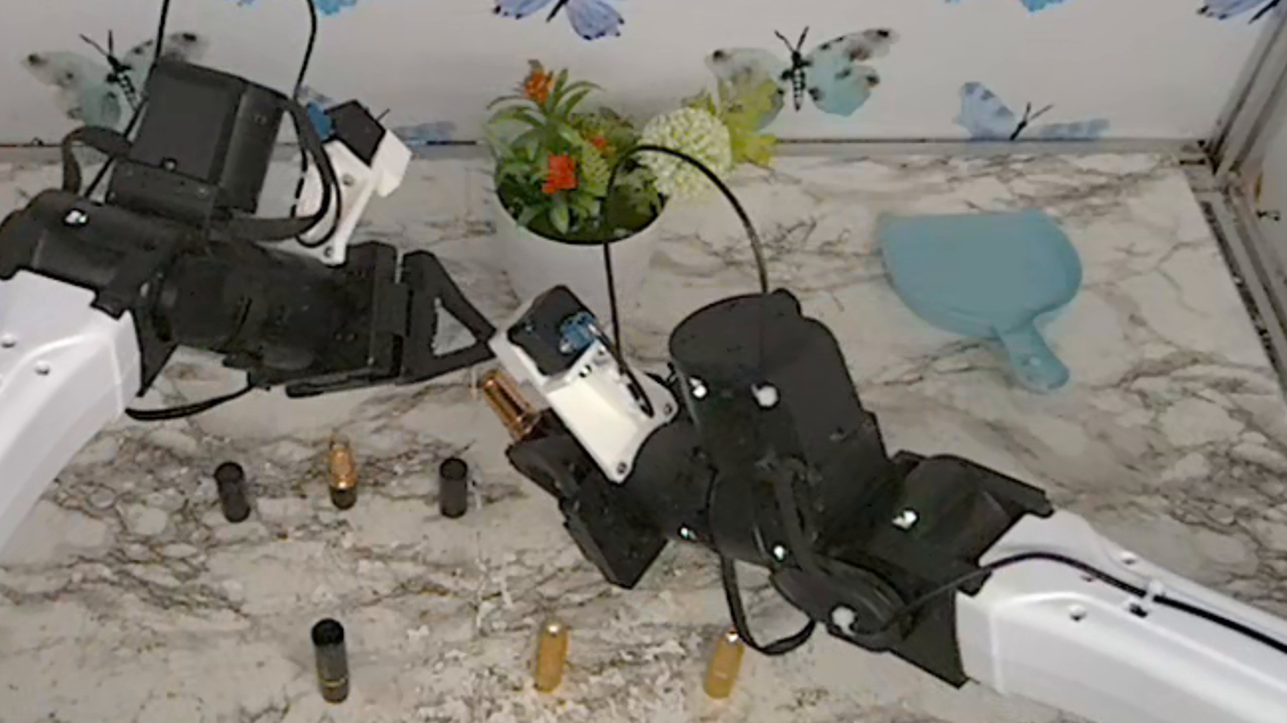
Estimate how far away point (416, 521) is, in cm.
102.2
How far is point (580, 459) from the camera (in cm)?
71.9
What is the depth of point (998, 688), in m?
0.58
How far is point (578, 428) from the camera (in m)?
0.71
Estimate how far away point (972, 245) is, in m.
1.18
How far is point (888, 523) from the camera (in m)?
0.60
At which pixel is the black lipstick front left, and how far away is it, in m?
(334, 670), 0.905 m
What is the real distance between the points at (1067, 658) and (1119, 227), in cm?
73.7
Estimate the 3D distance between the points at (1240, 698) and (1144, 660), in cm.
3.3
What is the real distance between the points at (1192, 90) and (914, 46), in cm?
23.1
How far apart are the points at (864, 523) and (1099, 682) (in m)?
0.10
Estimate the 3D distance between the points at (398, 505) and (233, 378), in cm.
16.5
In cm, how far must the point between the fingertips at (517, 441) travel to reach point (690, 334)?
18.9
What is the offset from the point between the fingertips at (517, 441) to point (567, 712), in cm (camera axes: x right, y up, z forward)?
3.6, -18.0, 11.9
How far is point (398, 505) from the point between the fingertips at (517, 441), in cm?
23.3
